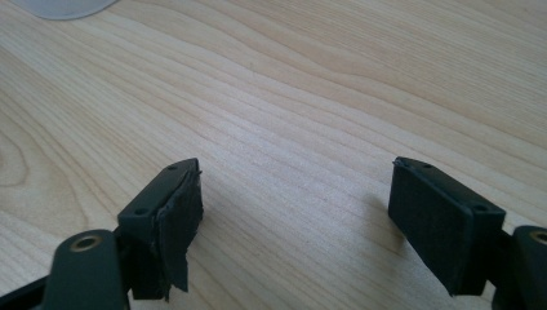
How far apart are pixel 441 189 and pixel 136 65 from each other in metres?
0.148

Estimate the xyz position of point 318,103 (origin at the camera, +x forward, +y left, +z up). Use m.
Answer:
(0.135, -0.022, 0.024)

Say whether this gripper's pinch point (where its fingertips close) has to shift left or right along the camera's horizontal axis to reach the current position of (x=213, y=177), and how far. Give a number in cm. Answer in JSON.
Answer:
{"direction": "left", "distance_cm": 3.3}

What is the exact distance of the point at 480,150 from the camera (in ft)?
0.408

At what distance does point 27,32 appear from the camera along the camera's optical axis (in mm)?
158

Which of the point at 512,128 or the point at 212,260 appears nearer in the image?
the point at 212,260

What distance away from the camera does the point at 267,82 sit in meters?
0.142

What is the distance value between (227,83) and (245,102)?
0.016 m

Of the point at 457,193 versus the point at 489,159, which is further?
the point at 489,159

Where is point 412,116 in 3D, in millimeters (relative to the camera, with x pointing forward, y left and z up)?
(132, -66, 18)

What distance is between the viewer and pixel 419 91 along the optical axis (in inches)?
5.52

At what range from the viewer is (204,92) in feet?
0.452

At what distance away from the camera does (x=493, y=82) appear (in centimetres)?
14.3

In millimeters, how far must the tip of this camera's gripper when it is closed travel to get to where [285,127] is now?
25

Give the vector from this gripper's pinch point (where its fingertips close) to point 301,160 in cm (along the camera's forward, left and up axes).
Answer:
(0.8, -0.3, 0.4)

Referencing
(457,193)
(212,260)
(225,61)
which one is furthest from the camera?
(225,61)

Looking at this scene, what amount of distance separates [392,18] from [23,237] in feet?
0.685

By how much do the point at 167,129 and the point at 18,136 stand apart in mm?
66

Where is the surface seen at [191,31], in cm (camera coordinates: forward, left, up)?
(16.0, 4.7, 7.0)

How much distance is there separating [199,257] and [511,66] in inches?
7.17

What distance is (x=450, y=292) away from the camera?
66mm

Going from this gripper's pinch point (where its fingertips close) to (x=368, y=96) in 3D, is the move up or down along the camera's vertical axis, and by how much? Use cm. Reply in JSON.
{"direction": "up", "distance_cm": 3.5}

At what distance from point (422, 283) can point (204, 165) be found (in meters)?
0.093

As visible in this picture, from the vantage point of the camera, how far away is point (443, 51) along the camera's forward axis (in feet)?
0.506

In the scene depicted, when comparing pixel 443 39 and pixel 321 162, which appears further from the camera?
pixel 443 39

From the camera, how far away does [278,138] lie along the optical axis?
0.125 m

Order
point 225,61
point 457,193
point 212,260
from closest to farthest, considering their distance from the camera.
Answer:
point 457,193, point 212,260, point 225,61
